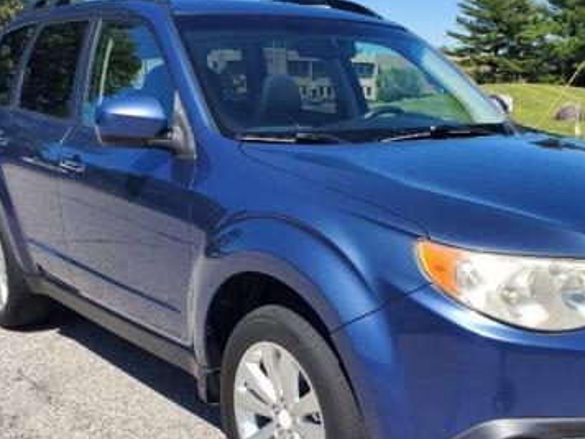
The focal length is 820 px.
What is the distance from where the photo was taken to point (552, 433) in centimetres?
216

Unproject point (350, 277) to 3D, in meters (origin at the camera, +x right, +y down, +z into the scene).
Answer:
(0.17, 0.17, 2.38)

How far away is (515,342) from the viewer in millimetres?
2108

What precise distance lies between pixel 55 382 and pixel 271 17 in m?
2.15

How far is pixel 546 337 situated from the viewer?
2.12m

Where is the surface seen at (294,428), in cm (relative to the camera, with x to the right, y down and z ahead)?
(1, 68, 266)

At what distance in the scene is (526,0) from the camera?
195 feet

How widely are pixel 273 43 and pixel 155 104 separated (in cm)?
77

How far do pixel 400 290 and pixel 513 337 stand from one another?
0.34 m

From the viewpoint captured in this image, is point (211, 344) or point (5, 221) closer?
point (211, 344)

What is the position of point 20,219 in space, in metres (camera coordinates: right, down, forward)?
(-1.49, 0.01, 4.70)

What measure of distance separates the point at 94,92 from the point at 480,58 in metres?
58.3

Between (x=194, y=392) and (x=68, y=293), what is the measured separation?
0.83 m

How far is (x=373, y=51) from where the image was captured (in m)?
4.06

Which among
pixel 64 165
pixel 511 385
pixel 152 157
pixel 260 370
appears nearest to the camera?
pixel 511 385

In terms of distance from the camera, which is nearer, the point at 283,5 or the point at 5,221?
the point at 283,5

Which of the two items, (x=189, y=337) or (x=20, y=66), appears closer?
(x=189, y=337)

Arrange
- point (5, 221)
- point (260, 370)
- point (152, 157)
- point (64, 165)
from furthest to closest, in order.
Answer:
point (5, 221), point (64, 165), point (152, 157), point (260, 370)

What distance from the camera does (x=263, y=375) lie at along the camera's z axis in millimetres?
2779

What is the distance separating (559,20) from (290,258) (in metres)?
62.5

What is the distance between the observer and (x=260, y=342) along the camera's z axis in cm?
274

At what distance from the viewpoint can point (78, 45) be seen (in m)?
4.27

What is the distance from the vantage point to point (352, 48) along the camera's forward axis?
3.97 m
